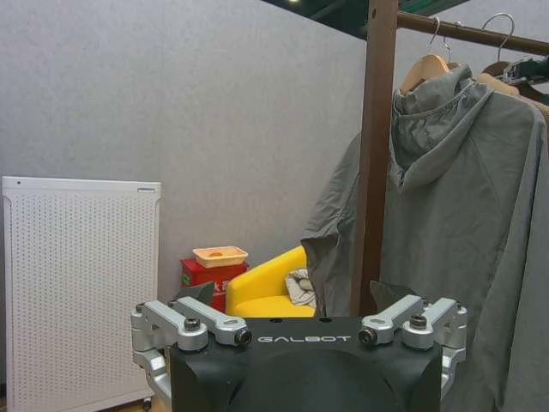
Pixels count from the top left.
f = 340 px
Query: I want to know how far the spot at x=241, y=263 is from the spot at x=39, y=271.
(A) 145 cm (B) 100 cm (C) 209 cm
Result: B
Query: depth from camera for the spot at x=241, y=263
(A) 342 cm (B) 200 cm
Result: B
Query: In terms of depth, which comes first from the camera: the spot at x=225, y=75 or the spot at x=43, y=195?
(A) the spot at x=225, y=75 (B) the spot at x=43, y=195
Result: B
Query: At what distance from the camera does the spot at x=32, y=275 appear?
(A) 82 cm (B) 127 cm
Result: B
Query: How far is the spot at x=280, y=75 away from the spot at x=43, y=195?
(A) 104 cm (B) 153 cm
Result: B
Query: What's farther from the viewpoint: the spot at x=212, y=106 or the spot at x=39, y=271?
(A) the spot at x=212, y=106 (B) the spot at x=39, y=271
Result: A
